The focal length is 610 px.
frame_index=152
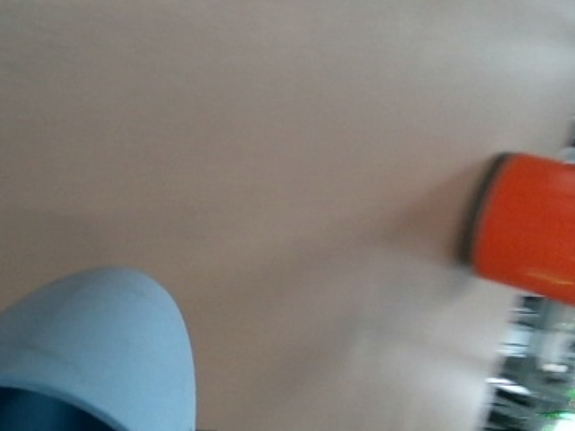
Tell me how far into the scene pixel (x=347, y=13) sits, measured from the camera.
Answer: ~43.9 cm
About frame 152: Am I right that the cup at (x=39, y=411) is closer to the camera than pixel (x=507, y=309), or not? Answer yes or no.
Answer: Yes
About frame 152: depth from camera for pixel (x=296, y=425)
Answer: ~56.0 cm
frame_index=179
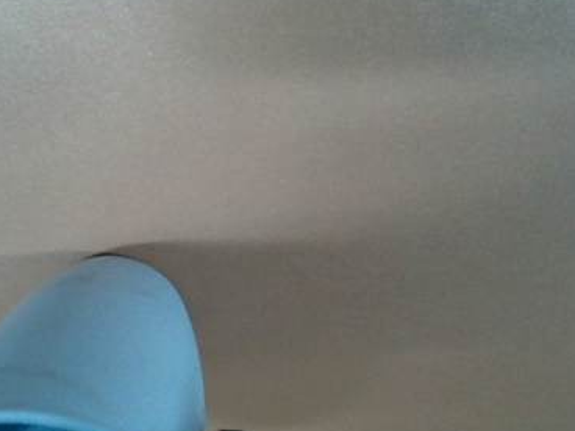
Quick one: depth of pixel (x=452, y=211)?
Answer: ~21.8 cm
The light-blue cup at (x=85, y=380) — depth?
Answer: ~12.4 cm
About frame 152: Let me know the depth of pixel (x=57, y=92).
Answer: ~25.8 cm
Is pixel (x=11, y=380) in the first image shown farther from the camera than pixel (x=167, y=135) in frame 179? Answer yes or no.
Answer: No
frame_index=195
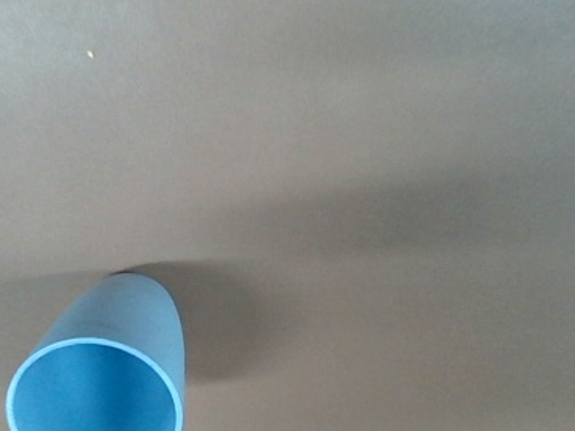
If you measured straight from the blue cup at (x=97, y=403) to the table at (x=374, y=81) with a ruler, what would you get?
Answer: ~22.5 cm
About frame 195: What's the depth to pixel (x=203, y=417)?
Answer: ~37.8 cm
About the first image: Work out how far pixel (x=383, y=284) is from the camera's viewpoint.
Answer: ~63.9 cm
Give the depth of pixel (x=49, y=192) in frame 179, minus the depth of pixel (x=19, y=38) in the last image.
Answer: -9.9 cm
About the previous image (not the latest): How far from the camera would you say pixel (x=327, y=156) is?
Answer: ~20.8 cm
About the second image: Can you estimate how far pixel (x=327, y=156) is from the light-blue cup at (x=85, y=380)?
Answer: ~11.5 cm
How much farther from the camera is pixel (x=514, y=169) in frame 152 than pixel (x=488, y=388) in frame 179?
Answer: 57.1 cm
